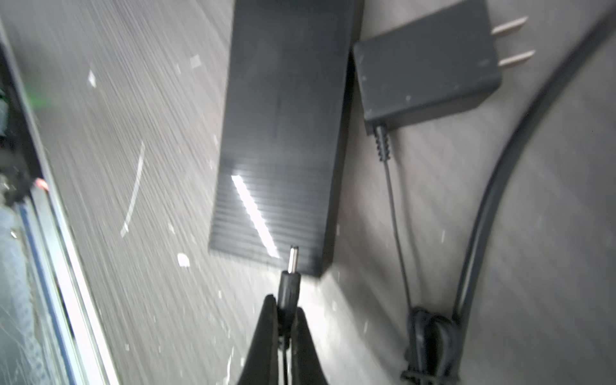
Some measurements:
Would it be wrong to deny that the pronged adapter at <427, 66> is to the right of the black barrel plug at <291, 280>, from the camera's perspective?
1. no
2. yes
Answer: 2
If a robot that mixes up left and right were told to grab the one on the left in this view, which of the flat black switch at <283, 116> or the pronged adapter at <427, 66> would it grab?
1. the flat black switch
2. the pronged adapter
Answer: 2
